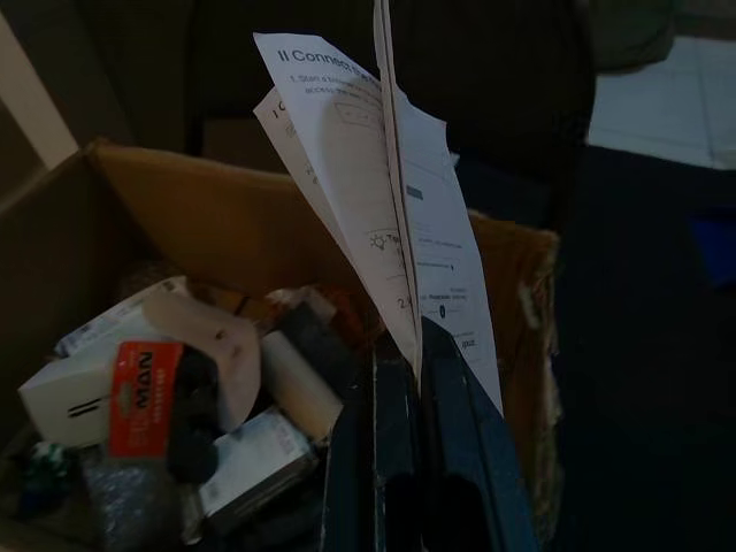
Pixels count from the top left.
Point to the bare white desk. I don't see any bare white desk in this image.
In this picture, how far from the camera is the surface at (340, 97)? 130 mm
Is the separation between the folded white printed leaflet and the camera under 200 mm? yep
